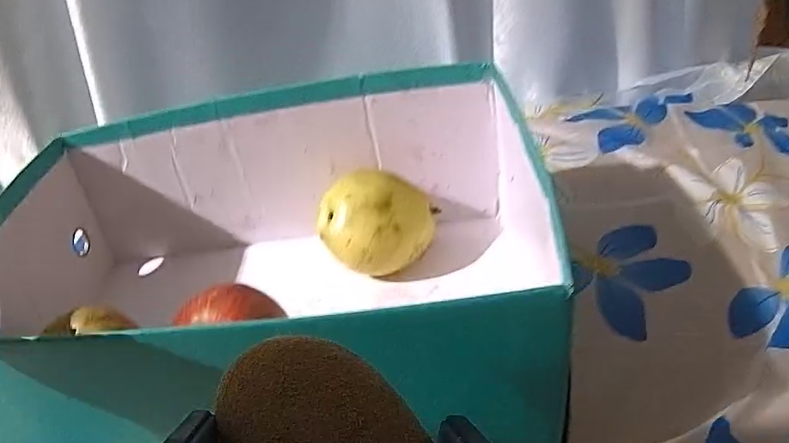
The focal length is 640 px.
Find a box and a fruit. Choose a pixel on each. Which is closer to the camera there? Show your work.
Box: pixel (137, 214), depth ~ 43.2 cm
Fruit: pixel (376, 221), depth ~ 35.2 cm
Comparison: 35.2 < 43.2
Answer: fruit
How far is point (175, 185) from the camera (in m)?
0.416
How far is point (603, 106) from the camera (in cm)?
50.0
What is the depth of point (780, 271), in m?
0.307
